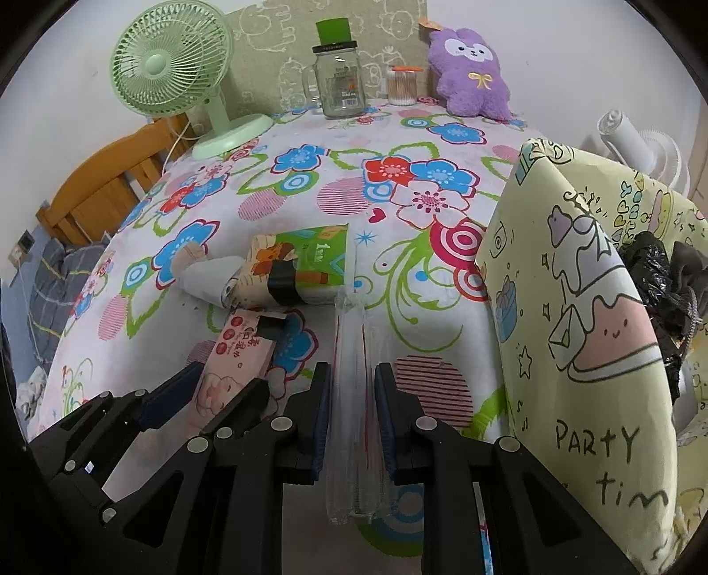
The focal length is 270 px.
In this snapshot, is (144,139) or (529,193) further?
(144,139)

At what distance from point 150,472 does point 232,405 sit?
0.333 ft

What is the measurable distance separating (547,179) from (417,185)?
176 millimetres

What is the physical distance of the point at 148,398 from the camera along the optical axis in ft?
0.348

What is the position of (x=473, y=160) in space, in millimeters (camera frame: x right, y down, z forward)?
(138, -162, 257)

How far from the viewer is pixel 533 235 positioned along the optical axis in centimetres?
8.6

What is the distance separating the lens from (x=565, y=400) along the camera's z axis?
6.2cm

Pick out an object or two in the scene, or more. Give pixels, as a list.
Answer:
- clear plastic packet [354,398]
- white fan [637,142]

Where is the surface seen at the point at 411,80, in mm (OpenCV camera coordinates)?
(108, -402, 360)

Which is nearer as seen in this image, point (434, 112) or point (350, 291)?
point (350, 291)

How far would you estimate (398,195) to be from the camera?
0.229 meters

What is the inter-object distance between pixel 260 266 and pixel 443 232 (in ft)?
0.443

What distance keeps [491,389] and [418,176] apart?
0.687 ft

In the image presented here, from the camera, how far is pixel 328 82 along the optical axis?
0.327 m

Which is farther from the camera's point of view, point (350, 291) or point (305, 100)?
point (305, 100)

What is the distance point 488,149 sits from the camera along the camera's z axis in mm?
273

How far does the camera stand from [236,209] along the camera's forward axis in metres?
0.256

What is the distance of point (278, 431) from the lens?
2.91 inches
